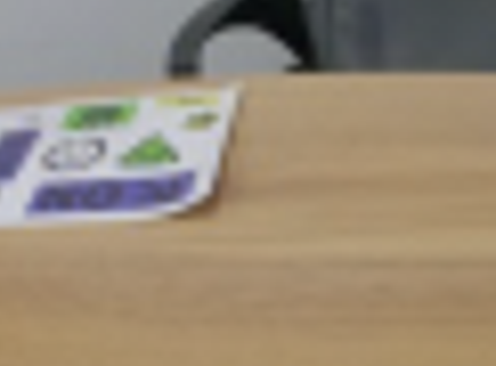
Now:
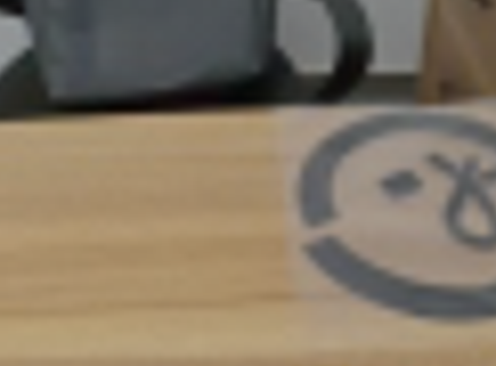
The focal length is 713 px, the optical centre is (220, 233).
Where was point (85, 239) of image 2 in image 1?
out of view
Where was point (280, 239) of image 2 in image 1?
out of view
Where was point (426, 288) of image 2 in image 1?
out of view
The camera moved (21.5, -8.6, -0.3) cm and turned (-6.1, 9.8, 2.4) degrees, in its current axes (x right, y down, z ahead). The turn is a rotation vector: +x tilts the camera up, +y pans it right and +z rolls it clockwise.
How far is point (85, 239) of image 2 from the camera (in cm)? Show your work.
Match in image 1: out of view, so can't triangulate
Depth by eye: about 37.2 cm
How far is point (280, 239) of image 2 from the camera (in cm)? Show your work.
Match in image 1: out of view, so can't triangulate
Depth by eye: about 36.7 cm
